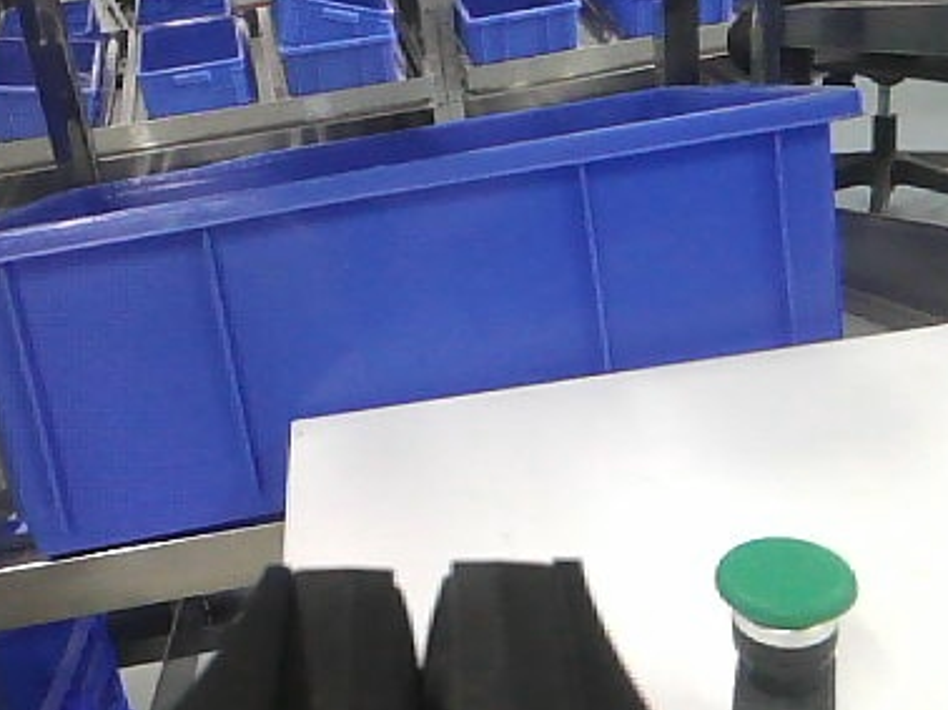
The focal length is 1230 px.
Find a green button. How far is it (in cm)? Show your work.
Position in the image: (781, 583)
Edge pixels: (718, 583), (856, 583)
Size in the image = 856 - 718 = 138 px
Real size ≈ 3.6 cm
Depth = focal length × real size / size in the image = 1230 × 3.6 / 138 = 32.1 cm
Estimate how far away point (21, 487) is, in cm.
63.2
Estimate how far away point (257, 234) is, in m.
0.602
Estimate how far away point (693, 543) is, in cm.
47.4
